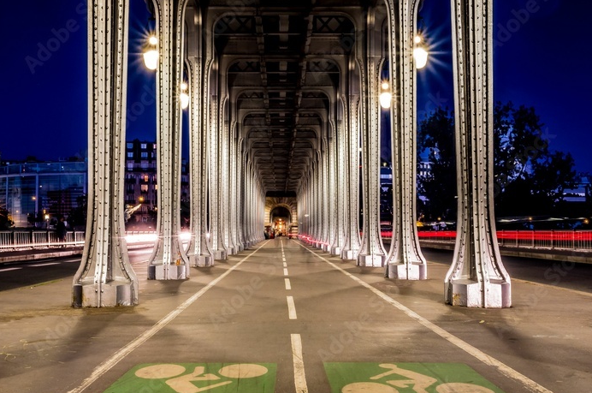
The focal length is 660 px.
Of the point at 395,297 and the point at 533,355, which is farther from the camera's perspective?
the point at 395,297

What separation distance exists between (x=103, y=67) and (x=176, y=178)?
29.4 ft

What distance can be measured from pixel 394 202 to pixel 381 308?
8.78 meters

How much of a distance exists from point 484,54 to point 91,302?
9100 millimetres

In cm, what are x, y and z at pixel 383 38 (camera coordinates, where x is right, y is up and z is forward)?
(426, 765, 3149)

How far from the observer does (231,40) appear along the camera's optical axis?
37.4 m

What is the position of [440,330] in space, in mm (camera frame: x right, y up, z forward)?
(2134, -1982, 9786)

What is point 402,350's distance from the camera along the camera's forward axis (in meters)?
8.23

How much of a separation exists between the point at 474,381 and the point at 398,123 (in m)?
15.2

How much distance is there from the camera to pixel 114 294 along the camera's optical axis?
12814 millimetres

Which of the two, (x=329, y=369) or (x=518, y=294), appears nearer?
(x=329, y=369)

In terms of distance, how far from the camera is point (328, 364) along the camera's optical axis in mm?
7415

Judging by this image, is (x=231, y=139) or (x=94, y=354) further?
(x=231, y=139)

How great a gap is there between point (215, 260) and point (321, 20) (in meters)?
13.9

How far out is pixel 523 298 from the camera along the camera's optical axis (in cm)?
1427

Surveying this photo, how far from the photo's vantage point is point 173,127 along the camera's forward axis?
69.9 feet

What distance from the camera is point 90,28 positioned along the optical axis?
13.0 m

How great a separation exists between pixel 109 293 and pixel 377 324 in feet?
17.6

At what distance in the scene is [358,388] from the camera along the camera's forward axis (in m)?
6.30

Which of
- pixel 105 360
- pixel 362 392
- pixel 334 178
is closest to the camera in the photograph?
pixel 362 392

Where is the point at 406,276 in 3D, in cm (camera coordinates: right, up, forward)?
(335, -240, 1993)

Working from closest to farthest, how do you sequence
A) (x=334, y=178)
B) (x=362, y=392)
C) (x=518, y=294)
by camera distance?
(x=362, y=392) < (x=518, y=294) < (x=334, y=178)

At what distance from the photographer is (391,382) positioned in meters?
6.55
